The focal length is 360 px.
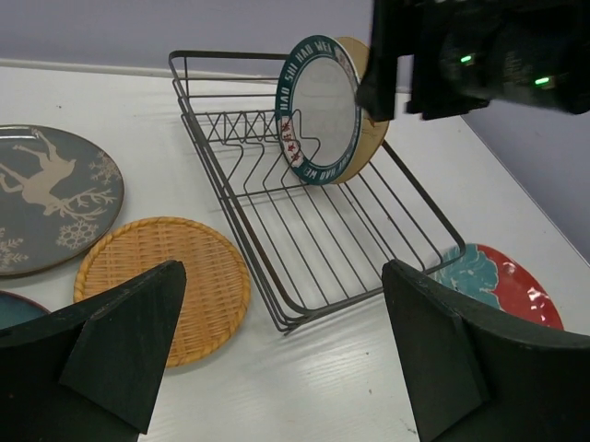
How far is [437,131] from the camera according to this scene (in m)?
0.801

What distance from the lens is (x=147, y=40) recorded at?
59.7cm

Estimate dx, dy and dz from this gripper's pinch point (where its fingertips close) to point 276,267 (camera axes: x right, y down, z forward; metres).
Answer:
(-0.021, 0.036, 0.308)

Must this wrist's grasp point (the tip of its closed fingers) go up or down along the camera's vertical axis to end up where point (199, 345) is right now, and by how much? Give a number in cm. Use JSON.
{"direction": "down", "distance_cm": 10.4}

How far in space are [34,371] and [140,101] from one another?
58.0 centimetres

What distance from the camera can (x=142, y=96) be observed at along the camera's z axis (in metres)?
0.575

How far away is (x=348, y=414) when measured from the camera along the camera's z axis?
1.246 feet

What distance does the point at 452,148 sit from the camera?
0.774m

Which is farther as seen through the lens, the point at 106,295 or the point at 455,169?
the point at 455,169

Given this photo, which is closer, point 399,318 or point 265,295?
point 399,318

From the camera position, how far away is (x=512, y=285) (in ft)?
1.822

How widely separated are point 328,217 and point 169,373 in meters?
0.298

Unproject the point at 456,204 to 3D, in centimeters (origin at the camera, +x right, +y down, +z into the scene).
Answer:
(29.1, -3.9, 65.8)

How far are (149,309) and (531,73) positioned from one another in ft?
0.720

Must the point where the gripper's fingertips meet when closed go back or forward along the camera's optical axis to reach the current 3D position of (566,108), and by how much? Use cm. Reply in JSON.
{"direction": "forward", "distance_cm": 5.0}

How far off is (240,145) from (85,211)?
24.5 cm

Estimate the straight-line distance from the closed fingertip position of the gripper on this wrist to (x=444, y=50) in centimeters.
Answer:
19.8

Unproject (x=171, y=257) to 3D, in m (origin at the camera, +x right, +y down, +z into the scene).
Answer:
(-0.145, 0.036, 0.415)

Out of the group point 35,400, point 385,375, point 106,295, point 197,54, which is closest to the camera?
point 35,400

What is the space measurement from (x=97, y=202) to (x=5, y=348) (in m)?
0.411

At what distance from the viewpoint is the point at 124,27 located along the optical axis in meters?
0.569

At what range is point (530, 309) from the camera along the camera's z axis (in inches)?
21.02

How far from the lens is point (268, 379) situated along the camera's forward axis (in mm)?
377

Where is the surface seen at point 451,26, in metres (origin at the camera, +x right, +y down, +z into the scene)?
(0.104, -0.135, 0.241)

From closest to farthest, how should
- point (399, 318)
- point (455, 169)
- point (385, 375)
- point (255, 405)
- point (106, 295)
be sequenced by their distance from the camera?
1. point (106, 295)
2. point (399, 318)
3. point (255, 405)
4. point (385, 375)
5. point (455, 169)

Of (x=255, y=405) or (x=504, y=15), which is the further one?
(x=255, y=405)

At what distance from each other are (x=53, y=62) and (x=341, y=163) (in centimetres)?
48.8
